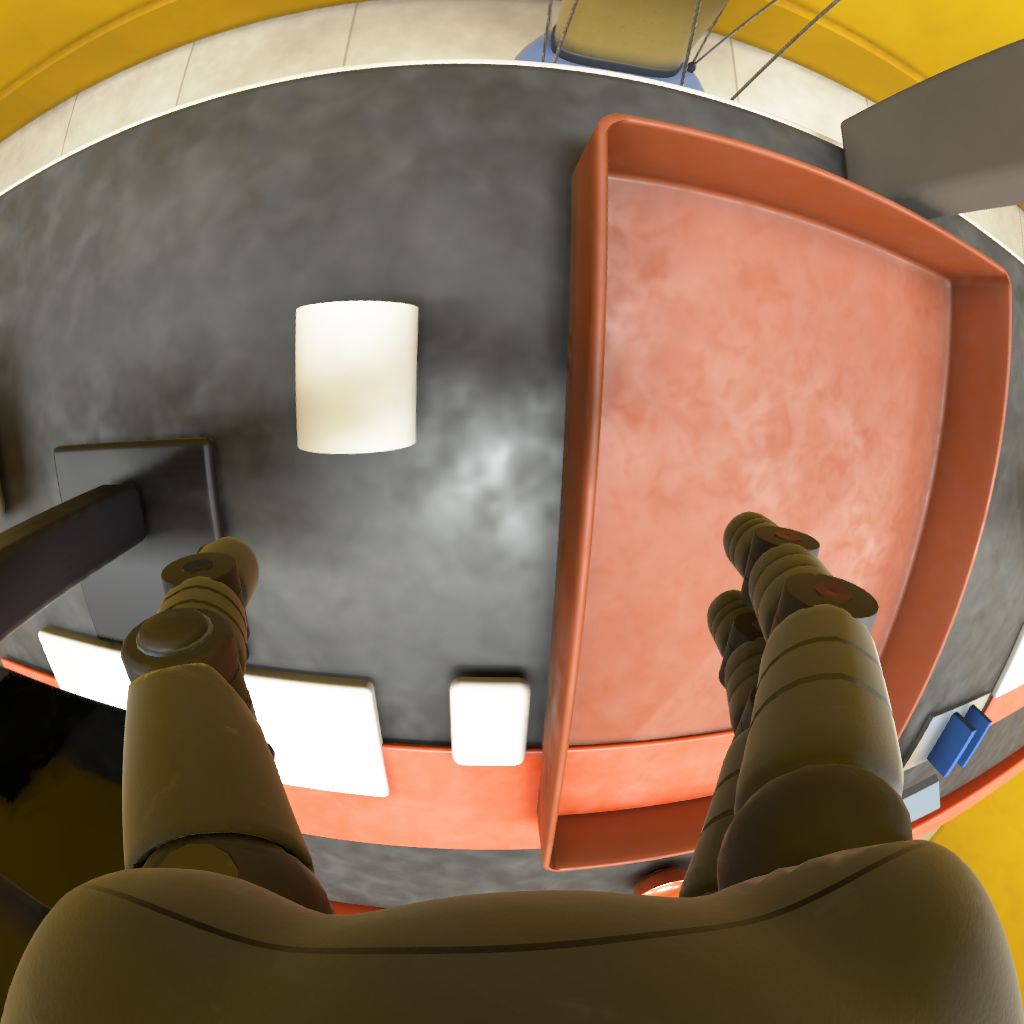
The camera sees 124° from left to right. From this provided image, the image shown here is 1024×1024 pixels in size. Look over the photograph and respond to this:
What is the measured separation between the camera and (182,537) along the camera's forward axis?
0.385 meters

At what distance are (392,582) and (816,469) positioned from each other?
1.410ft

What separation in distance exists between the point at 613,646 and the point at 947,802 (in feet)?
4.078

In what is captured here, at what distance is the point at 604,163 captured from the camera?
0.780ft

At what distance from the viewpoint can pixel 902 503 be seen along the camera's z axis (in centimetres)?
42.6

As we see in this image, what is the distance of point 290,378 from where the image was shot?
363 mm

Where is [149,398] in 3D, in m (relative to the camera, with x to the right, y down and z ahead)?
(-0.350, -0.110, 0.356)

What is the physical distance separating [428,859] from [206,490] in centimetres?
59.8

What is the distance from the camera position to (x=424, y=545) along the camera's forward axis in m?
0.416

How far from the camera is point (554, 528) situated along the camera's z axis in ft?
1.370

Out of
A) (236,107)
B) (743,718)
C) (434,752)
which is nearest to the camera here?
(743,718)

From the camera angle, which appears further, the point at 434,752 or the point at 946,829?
the point at 946,829

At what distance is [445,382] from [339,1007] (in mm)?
385

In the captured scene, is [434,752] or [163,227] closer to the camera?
[163,227]

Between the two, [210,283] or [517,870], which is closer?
[210,283]

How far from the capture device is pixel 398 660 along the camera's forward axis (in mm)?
453

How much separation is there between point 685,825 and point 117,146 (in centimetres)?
104.1

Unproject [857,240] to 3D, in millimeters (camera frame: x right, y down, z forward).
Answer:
(349, -274, 334)

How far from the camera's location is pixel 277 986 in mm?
18

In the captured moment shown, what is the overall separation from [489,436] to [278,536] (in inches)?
8.56

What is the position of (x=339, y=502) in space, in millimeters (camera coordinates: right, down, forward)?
(-152, -8, 400)

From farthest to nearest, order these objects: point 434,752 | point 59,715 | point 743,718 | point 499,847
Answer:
point 499,847
point 434,752
point 59,715
point 743,718

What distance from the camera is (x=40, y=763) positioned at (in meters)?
0.139
